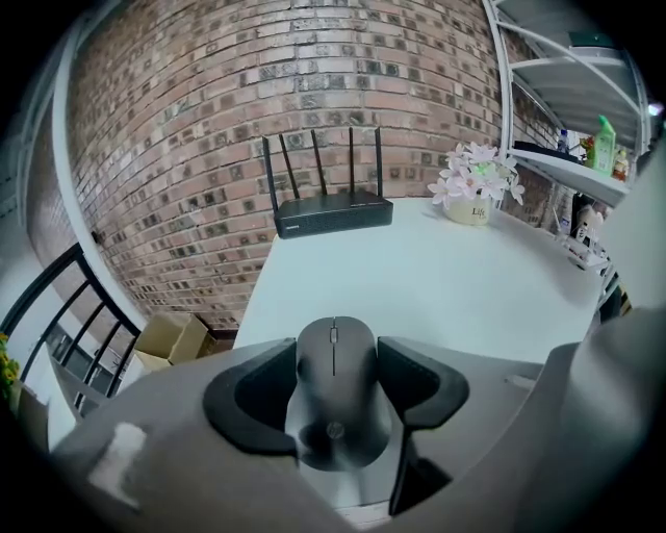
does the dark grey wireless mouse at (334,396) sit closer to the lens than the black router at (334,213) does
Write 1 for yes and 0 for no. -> 1
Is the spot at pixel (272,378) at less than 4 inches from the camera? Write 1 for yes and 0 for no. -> 1
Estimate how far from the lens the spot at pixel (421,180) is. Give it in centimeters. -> The spot at pixel (421,180) sits about 50.7 centimeters away.
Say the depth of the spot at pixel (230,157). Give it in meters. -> Somewhere near 0.395 meters.
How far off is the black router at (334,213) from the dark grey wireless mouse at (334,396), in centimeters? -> ~27.6 centimeters
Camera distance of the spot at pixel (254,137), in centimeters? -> That's 37.7 centimeters.
